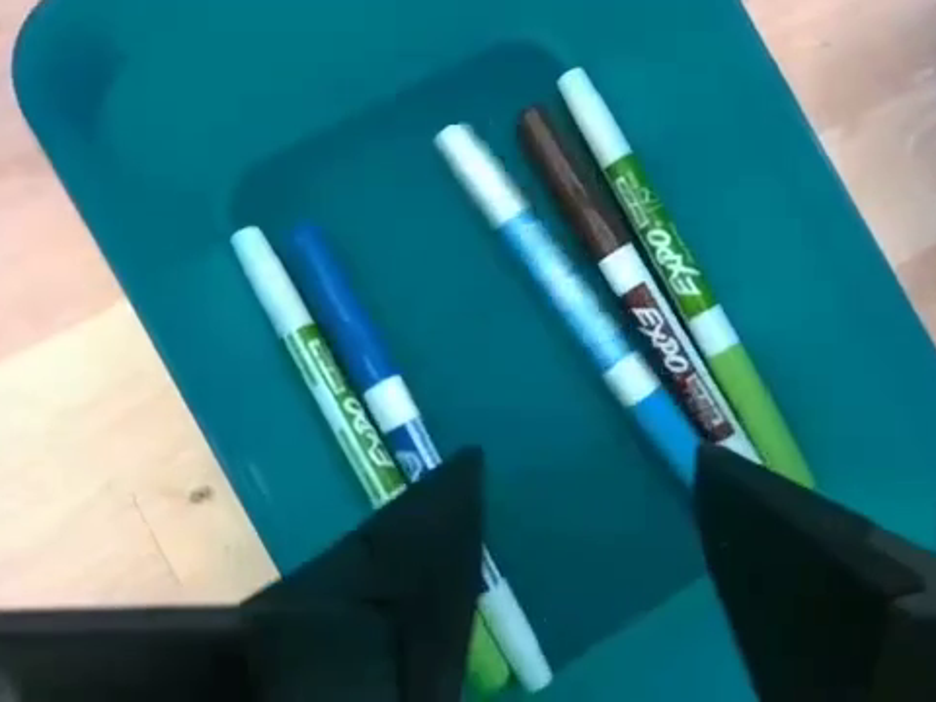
Query: In this wrist-cam shot, is the blue label located at x=601, y=334 on the left or the right side of the fingers? Tell me briefly.
Result: Right!
Query: How far ahead of your fingertips is the blue label located at x=601, y=334, counting only the way the gripper faces in inches? Tell me briefly.
Result: Estimated 3.0 inches.
Query: Move the end effector until it points at the green-and-white marker located at x=704, y=318 — how far in each direction, sideways and vertical in inches? Tell me briefly.
Result: About 1.6 inches to the right and 0.1 inches up.
Query: How far away is the blue marker located at x=340, y=318 from the hand's fingertips in inches? Tell me briefly.
Result: Estimated at 3.5 inches.
Query: If the gripper moves 2 inches in the direction it points, is it still short of the green-and-white marker located at x=704, y=318, or not?
Result: yes
